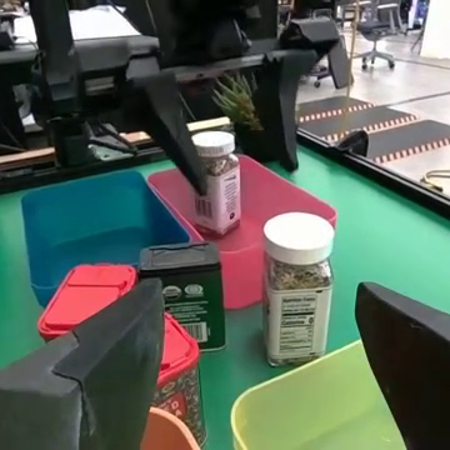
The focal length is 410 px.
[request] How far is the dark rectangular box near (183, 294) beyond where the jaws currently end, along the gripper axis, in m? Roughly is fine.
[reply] around 0.15 meters
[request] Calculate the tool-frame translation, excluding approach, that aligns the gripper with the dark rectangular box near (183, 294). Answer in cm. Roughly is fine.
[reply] 4 centimeters left, then 9 centimeters down
